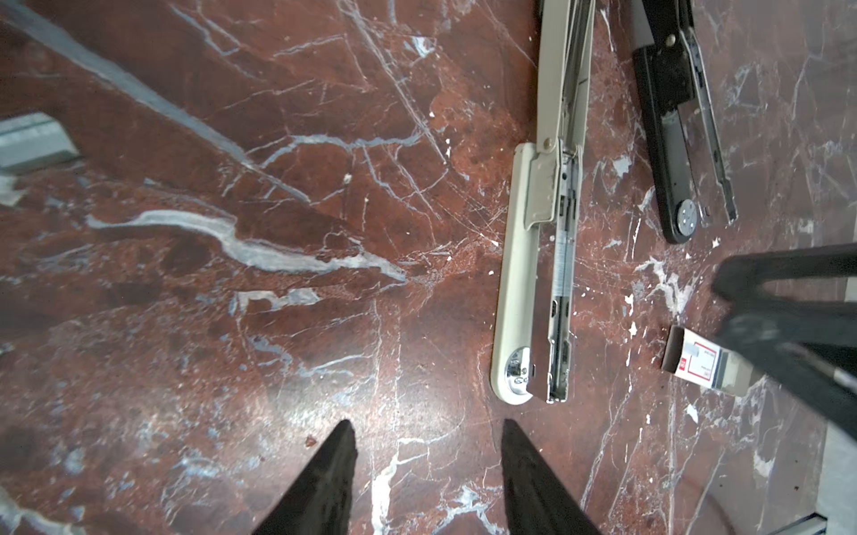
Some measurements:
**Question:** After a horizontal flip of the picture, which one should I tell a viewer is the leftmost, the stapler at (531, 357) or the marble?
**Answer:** the stapler

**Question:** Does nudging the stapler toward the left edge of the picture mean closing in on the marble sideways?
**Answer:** yes

